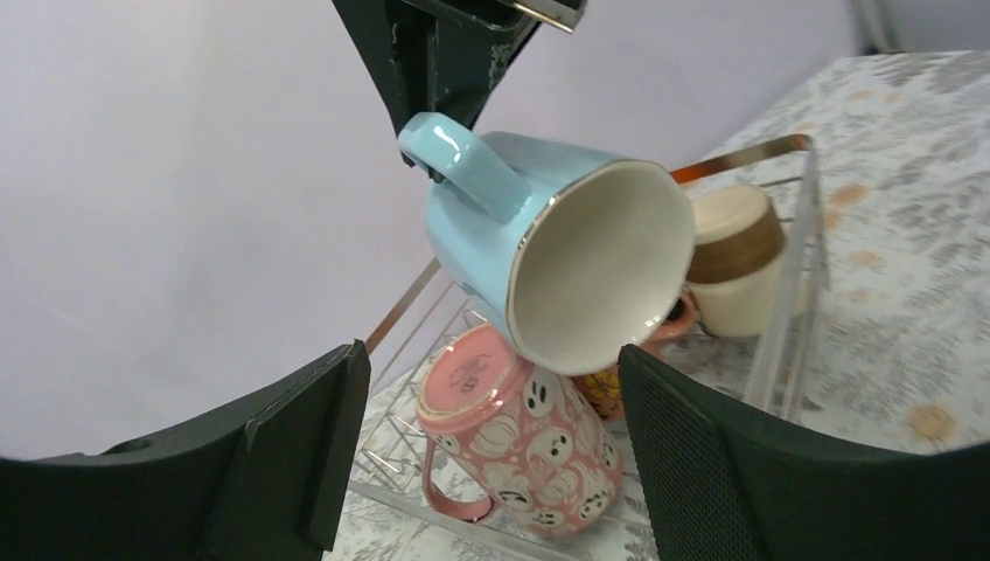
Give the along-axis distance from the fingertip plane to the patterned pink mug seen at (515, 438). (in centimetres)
2.8 cm
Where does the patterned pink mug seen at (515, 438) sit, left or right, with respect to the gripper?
Right
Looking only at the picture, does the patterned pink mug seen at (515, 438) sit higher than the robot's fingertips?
No
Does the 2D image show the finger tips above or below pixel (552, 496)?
Above
